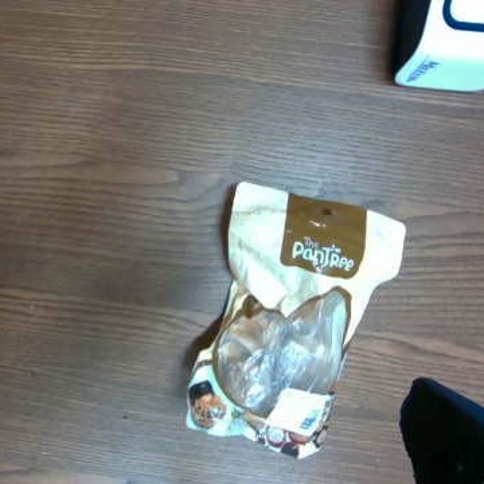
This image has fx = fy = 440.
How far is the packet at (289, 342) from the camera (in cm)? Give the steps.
Actual span ≈ 21.2 cm
Edge pixels: (265, 445), (324, 202)
Span in pixels = sqrt((324 - 265)^2 + (445 - 202)^2) = 250 px
Depth = focal length * actual span / span in pixels = 440 * 21.2 / 250 = 37.3 cm
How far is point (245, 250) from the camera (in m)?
0.365
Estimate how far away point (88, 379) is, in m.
0.397
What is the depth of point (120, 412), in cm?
39.8
